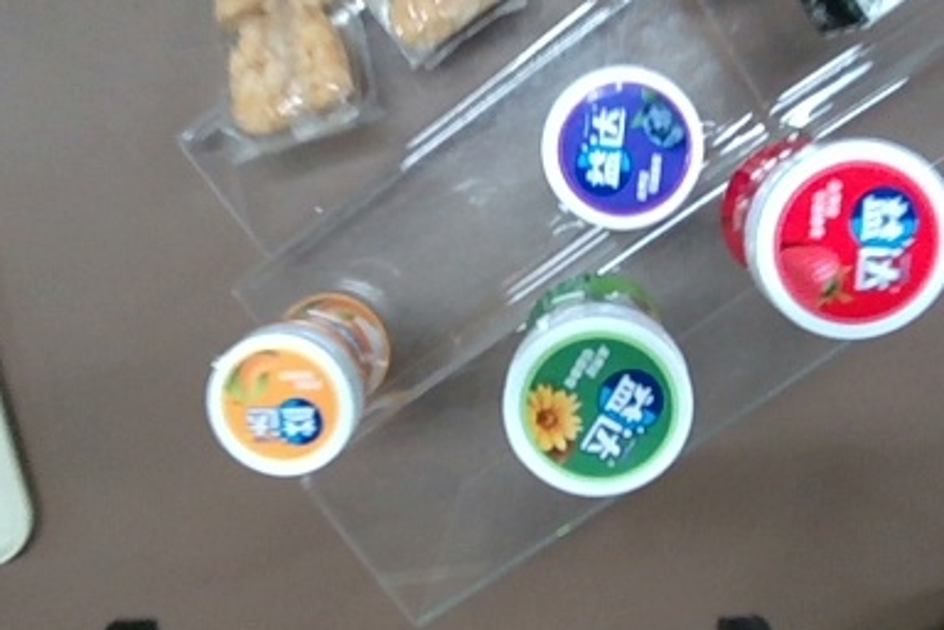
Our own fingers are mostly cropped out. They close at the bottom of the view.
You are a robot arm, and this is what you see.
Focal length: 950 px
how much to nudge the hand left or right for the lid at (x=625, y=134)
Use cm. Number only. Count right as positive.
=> 4.8
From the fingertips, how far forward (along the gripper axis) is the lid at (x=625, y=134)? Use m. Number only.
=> 0.174
